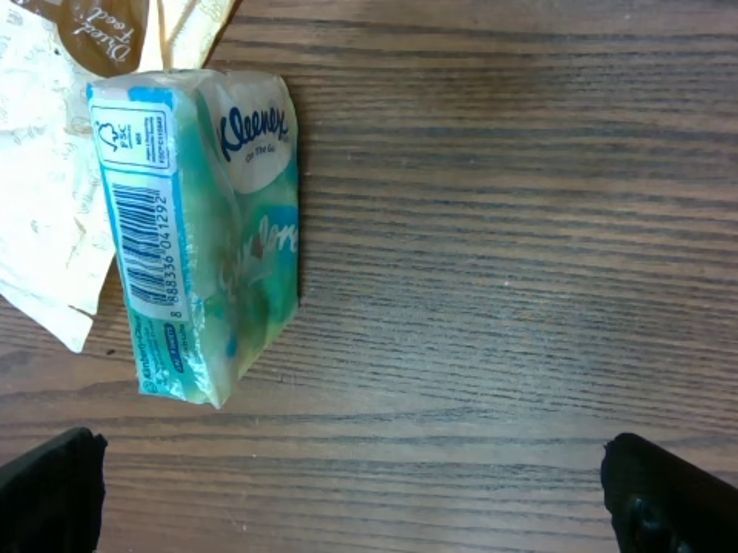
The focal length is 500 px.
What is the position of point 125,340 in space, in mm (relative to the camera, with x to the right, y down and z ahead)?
(-92, 24, 188)

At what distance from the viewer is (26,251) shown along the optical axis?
141 mm

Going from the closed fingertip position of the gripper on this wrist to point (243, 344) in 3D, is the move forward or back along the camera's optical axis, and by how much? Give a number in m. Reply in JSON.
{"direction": "forward", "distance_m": 0.033}

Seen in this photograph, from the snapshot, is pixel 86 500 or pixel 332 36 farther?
pixel 332 36

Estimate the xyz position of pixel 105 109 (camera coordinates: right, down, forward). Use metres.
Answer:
(-0.050, -0.031, 0.092)

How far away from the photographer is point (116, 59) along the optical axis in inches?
5.06

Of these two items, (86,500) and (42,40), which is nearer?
(86,500)

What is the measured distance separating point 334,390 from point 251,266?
0.069 metres

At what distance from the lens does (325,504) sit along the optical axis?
20.1cm

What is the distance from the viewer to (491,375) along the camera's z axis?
0.160 meters

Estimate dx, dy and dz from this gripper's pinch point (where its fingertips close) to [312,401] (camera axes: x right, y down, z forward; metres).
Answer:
(-0.020, 0.011, 0.085)

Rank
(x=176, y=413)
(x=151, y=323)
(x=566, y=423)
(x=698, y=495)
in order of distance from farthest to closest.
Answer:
(x=176, y=413) > (x=566, y=423) > (x=151, y=323) > (x=698, y=495)

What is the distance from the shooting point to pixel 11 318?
0.196 meters

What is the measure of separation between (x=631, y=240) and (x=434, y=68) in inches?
2.74

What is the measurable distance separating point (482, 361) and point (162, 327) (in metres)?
0.096

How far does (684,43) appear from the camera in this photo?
0.372 ft

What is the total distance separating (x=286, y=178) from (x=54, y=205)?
64 mm

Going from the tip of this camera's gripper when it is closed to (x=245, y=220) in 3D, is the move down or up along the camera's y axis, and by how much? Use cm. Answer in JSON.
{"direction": "up", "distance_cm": 4.8}

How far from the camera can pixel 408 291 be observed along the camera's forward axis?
154 mm

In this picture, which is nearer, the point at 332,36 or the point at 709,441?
the point at 332,36

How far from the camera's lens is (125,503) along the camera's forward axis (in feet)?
0.754

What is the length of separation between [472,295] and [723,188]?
6.9 centimetres

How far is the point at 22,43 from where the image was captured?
0.119 m

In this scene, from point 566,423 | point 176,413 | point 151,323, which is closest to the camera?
point 151,323

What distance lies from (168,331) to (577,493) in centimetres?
14.6

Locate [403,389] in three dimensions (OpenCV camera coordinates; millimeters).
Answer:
(12, 38, 170)

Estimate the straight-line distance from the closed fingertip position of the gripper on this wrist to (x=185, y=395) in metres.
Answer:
0.052
